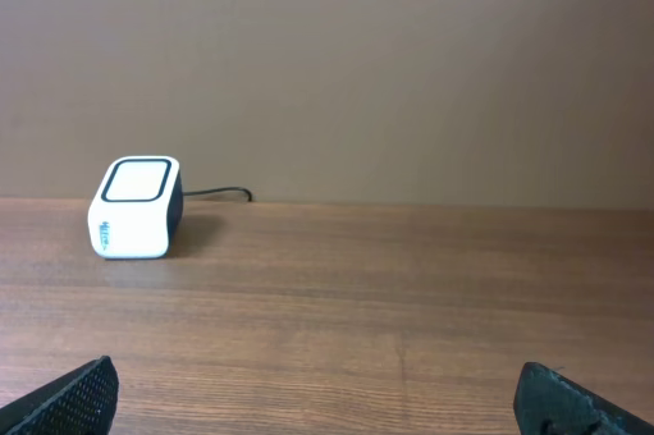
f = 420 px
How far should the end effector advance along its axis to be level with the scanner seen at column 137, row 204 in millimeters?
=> 370 mm
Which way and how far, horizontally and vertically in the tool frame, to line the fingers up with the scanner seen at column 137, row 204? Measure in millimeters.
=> Left: 207 mm, then down: 100 mm
